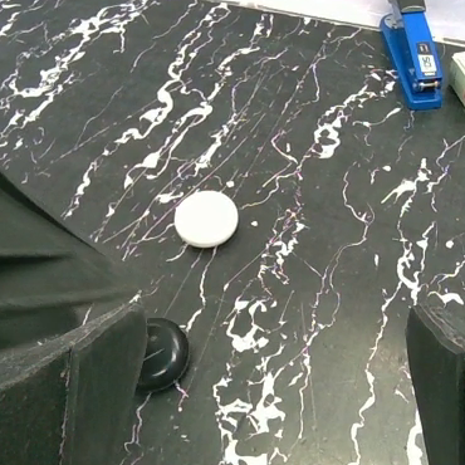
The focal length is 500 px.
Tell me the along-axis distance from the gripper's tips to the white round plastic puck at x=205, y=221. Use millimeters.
184
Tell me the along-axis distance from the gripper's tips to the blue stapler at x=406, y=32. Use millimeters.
377
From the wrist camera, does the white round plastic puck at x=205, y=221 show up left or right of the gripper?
left
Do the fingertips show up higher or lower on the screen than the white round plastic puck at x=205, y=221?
lower
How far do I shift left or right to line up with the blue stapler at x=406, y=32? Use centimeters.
right by 11.3
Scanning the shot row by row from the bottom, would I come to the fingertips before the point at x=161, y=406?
no
